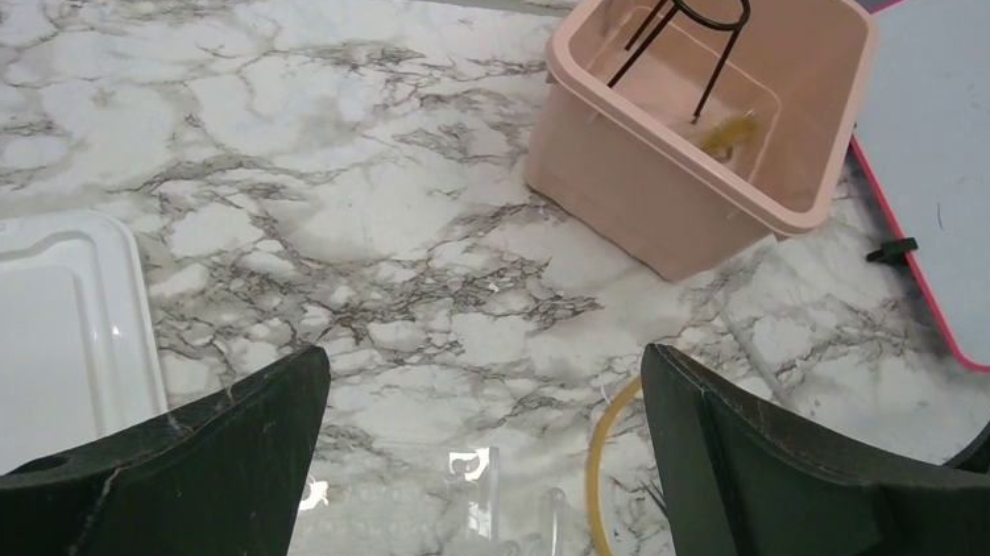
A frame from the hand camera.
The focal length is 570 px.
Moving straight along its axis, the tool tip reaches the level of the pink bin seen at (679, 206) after 8.6in.
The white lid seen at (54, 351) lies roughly 12.2in from the fingertips.
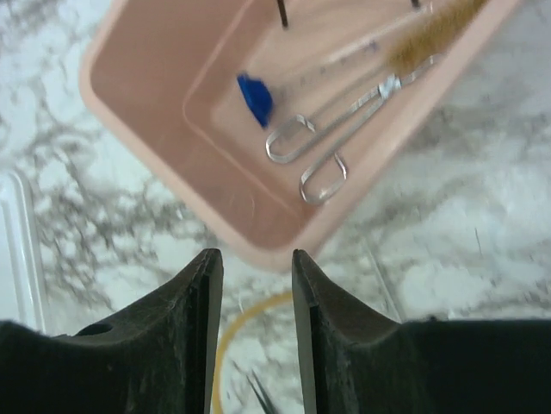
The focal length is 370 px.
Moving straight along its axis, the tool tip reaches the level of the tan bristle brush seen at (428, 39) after 8.3in.
